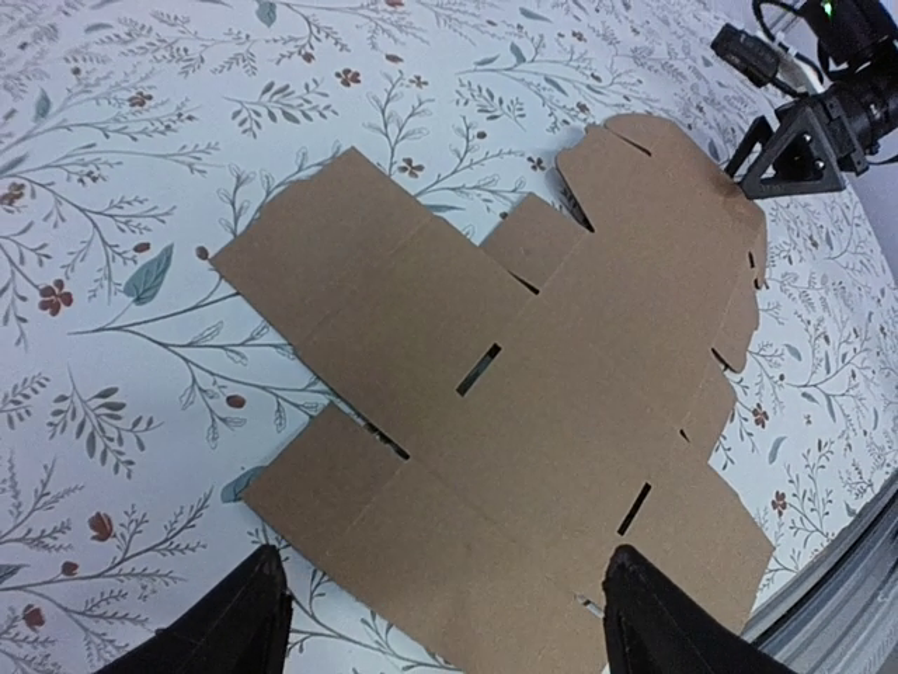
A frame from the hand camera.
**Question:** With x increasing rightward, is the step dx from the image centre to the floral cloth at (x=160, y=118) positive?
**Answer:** no

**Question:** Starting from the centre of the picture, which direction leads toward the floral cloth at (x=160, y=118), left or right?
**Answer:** left

